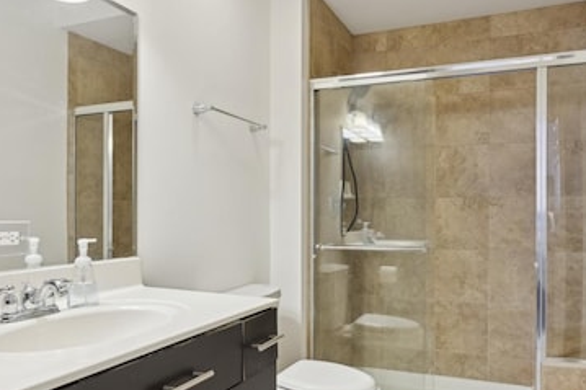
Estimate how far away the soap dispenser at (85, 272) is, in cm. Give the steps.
Opposite edges: (83, 237), (82, 306)
Actual span ≈ 20.0 cm
Span in pixels = √((83 − 82)² + (306 − 237)²) = 69 px
Focal length ≈ 470 px
Distance from the camera = focal length × actual span ÷ span in pixels = 470 × 20.0 ÷ 69 = 136.2 cm
